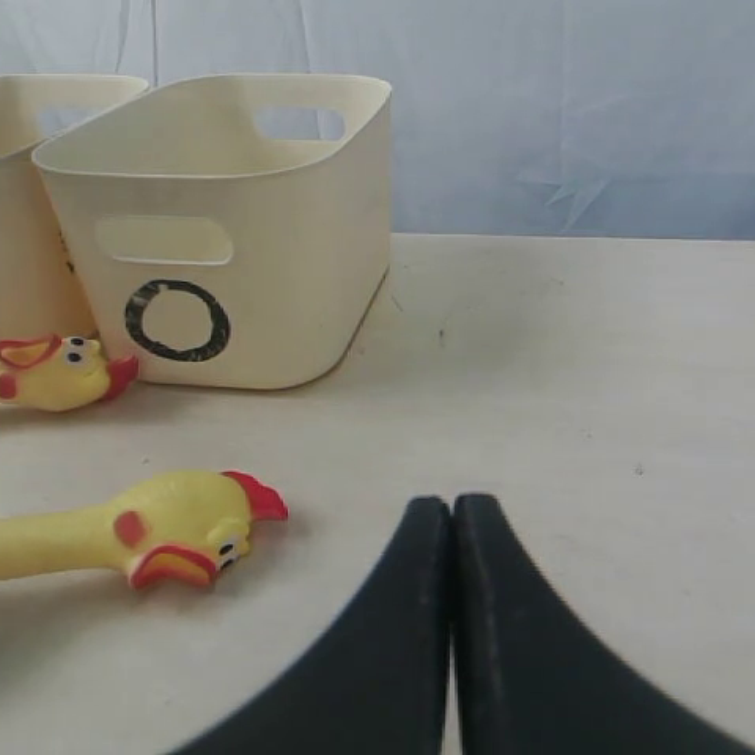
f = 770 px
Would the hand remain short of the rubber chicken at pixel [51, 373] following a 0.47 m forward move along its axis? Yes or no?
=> No
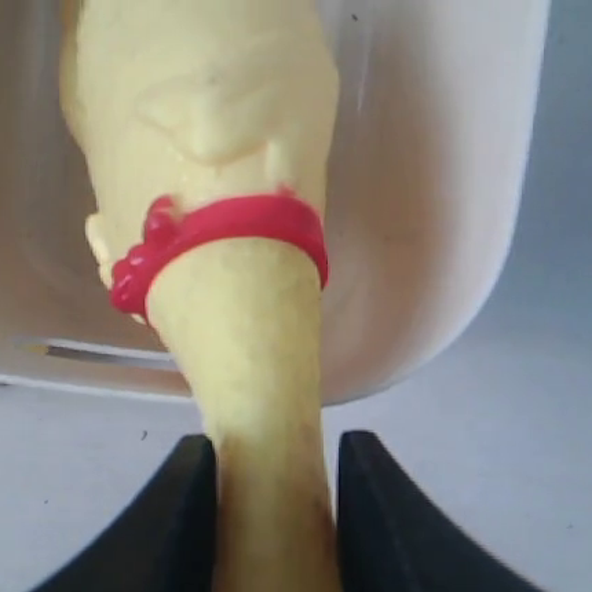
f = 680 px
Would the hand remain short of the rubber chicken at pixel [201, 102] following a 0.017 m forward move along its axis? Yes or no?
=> Yes
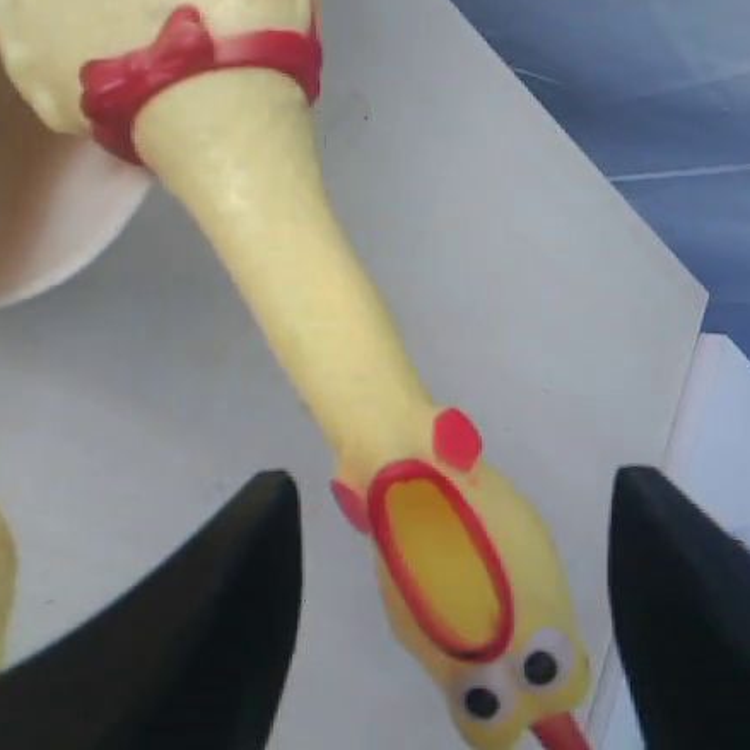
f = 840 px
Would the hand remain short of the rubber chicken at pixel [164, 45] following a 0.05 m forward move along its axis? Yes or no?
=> Yes
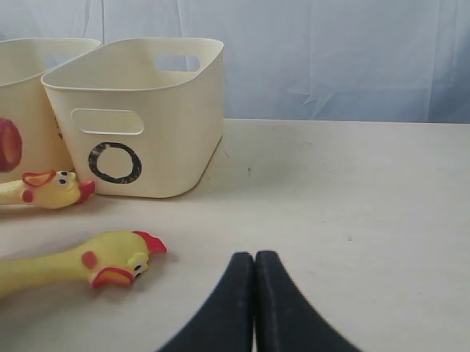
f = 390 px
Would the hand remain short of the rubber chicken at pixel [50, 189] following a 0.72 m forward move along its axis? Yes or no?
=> No
